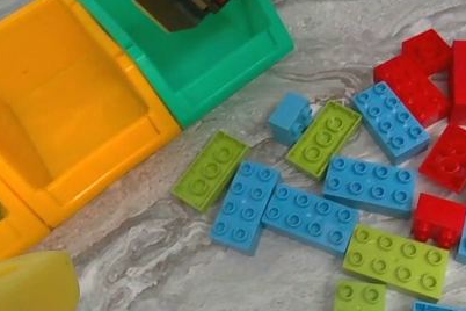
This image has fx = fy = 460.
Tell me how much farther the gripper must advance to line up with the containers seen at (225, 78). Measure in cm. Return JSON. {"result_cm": 28.2}
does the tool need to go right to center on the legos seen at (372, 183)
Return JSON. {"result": true}
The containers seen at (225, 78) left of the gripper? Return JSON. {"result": true}
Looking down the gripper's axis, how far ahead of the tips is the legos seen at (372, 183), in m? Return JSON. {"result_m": 0.206}
